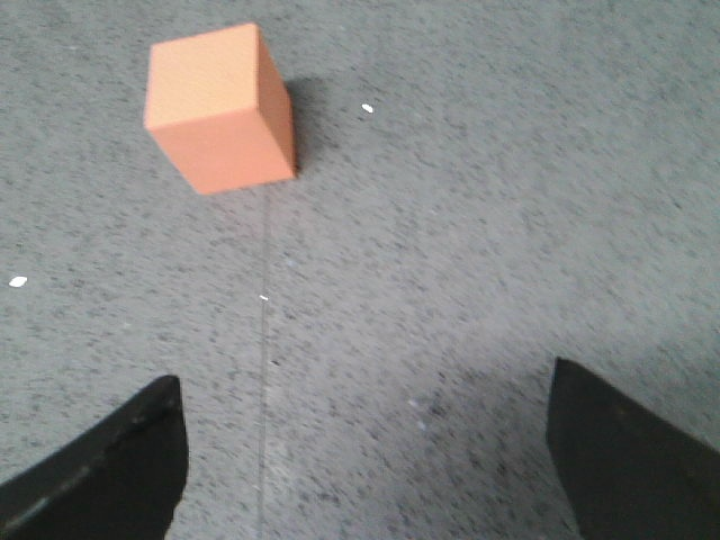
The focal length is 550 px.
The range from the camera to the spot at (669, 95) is twelve inches.
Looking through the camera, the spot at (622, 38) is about thirteen inches away.
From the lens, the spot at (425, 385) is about ten inches away.
